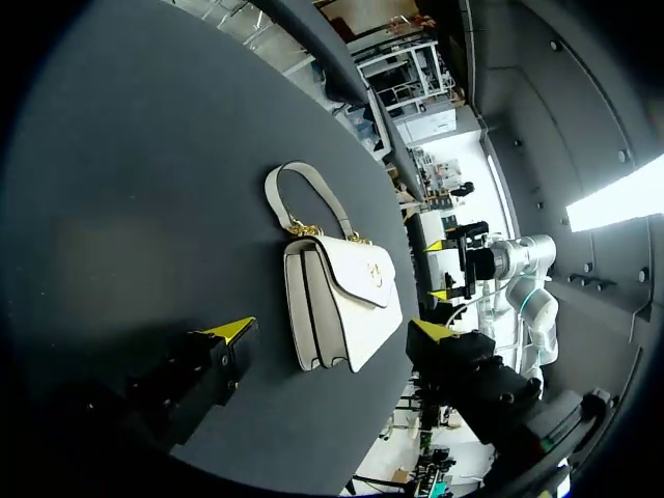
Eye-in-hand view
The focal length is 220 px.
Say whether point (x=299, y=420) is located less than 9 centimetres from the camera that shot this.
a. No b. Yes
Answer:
a.
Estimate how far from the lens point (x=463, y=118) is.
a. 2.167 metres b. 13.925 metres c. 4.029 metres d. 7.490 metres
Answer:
c.
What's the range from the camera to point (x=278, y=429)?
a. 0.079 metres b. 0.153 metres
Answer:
b.
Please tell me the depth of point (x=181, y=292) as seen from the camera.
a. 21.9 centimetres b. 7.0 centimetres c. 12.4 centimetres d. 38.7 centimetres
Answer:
c.
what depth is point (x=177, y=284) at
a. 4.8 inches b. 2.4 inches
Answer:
a.
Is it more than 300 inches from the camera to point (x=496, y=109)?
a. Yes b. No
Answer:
b.
